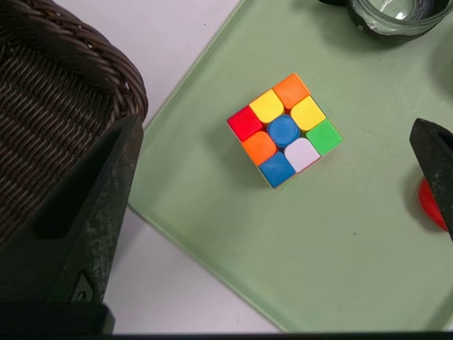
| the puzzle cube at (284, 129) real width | 2.2 inches |
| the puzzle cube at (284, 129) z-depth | 9.2 inches |
